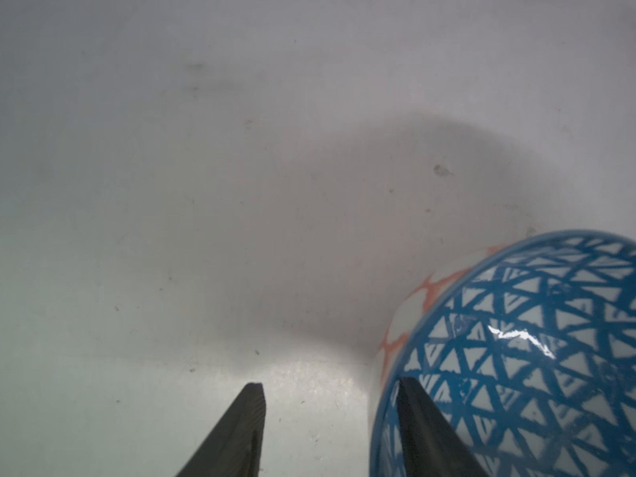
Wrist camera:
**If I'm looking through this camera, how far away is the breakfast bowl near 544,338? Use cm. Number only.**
12.4

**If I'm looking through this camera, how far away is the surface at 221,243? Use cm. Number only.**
11.0

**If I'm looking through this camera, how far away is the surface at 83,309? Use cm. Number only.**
10.5

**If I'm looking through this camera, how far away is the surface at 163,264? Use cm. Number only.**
10.8

